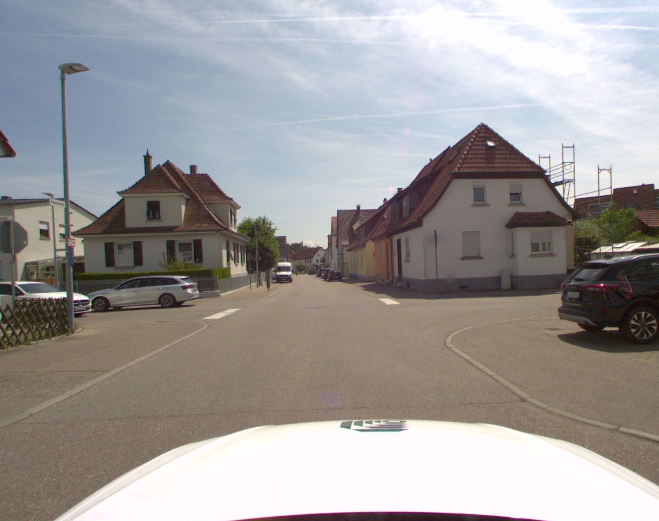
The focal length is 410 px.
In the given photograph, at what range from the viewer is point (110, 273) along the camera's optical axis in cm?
2916

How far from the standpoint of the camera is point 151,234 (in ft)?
94.8

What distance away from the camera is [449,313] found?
12.4 metres

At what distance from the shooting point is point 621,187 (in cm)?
7053

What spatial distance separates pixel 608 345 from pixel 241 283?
26.5 m

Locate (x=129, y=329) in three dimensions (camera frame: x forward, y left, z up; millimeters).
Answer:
(11042, 5112, -1771)

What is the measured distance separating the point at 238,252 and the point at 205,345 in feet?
92.2

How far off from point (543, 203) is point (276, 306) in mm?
15524

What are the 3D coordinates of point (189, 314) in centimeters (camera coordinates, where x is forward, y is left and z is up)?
(1489, 487, -190)

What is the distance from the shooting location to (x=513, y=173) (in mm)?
20996

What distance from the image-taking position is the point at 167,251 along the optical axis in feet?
96.5

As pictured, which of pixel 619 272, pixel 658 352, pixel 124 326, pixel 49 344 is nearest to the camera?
pixel 658 352

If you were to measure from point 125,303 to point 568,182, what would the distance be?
24885 millimetres

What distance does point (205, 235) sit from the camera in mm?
29536

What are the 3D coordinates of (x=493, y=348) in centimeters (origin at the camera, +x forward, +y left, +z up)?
(717, -303, -161)

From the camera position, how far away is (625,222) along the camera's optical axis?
33.0 metres

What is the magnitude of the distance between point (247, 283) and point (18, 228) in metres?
21.7

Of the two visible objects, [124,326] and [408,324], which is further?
[124,326]

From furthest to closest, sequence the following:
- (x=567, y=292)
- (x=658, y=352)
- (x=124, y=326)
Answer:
(x=124, y=326) → (x=567, y=292) → (x=658, y=352)

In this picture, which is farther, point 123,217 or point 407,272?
point 123,217

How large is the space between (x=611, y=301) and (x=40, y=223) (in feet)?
121

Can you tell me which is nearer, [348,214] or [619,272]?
[619,272]

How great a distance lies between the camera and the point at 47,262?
31746 mm
